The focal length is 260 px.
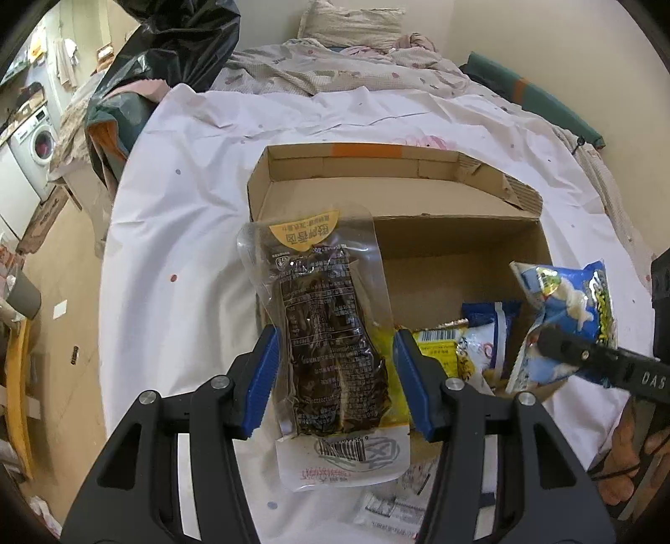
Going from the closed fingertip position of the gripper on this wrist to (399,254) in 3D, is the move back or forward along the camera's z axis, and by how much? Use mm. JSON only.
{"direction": "forward", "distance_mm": 136}

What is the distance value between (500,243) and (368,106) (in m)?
0.533

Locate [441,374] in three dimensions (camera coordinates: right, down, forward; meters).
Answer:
(0.037, 0.038, 0.081)

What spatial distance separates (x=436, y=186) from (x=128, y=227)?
40.2cm

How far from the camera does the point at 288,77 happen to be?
634 mm

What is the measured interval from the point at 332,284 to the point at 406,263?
0.182 m

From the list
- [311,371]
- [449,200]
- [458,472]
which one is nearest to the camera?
[458,472]

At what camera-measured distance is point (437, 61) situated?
2.568 ft

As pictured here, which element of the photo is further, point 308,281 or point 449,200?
point 449,200

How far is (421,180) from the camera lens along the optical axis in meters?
0.320

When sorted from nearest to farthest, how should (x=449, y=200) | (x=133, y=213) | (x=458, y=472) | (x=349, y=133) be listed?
1. (x=458, y=472)
2. (x=449, y=200)
3. (x=133, y=213)
4. (x=349, y=133)

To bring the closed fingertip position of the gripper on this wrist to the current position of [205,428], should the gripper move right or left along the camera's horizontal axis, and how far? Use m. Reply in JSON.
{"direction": "left", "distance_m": 0.035}

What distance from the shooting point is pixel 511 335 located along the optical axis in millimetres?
261

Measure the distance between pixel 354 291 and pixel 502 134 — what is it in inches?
28.85

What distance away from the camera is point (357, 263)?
0.125 m

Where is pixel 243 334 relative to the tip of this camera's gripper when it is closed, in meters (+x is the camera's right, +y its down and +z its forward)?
(-0.101, 0.037, 0.131)

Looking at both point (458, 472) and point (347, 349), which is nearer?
point (458, 472)

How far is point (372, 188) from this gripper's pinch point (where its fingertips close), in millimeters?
178

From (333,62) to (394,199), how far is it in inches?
32.76

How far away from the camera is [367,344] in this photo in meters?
0.114

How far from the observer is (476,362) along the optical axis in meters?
0.196

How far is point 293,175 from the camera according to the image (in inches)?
12.52

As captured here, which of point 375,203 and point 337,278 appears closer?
point 337,278

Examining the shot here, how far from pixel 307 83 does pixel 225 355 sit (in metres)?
0.766

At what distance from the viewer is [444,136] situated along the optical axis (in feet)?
1.681

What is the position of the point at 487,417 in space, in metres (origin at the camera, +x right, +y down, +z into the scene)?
(0.047, 0.047, 0.061)

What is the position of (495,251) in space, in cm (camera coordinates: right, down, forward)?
(20.6, -2.2, 29.0)
